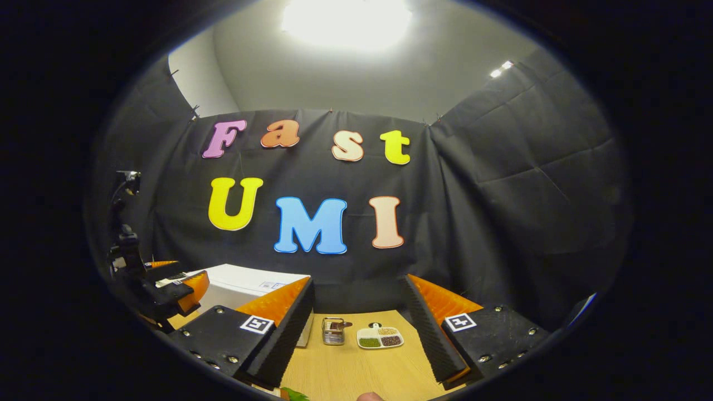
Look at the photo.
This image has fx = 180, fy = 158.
**What is the distance between the camera and point (x=229, y=95), in centimeters? A rough figure will do. Answer in a sentence.**
The distance between the camera and point (x=229, y=95) comes out to 151 cm.

**Point (x=394, y=276) vs point (x=399, y=151), which is nearer the lens? Answer in a sentence.**
Comparing point (x=394, y=276) with point (x=399, y=151), the nearer to the camera is point (x=394, y=276).

**Find the depth of point (x=220, y=152). (in centimeters) A rough figure will do. Answer in a sentence.**
Point (x=220, y=152) lies at roughly 77 cm from the camera.

**Length of the straight line joining point (x=220, y=152) and point (x=383, y=72), in centimeters? A rough figure will do. Answer in a sentence.**
The segment joining point (x=220, y=152) and point (x=383, y=72) has a length of 179 cm.

